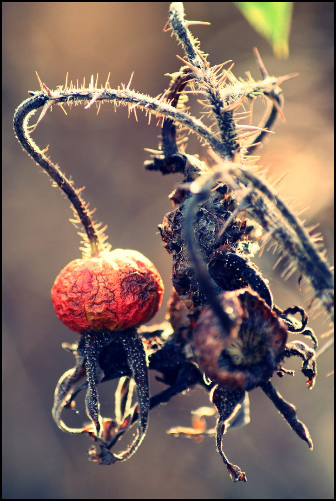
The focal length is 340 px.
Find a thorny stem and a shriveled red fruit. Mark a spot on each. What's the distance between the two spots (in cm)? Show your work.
Thorny stem: pixel (54, 169), depth ≈ 6.0 cm
Shriveled red fruit: pixel (107, 292), depth ≈ 6.0 cm
Difference in the image plane ≈ 2.4 cm
Depth difference = 6.0 - 6.0 = 0.0 cm
Total distance = sqrt(difference in the image plane^2 + depth difference^2) = sqrt(2.4^2 + 0.0^2) = 2.4 cm
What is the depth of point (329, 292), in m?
0.044
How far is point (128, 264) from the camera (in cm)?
6.3
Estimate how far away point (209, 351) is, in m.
0.045
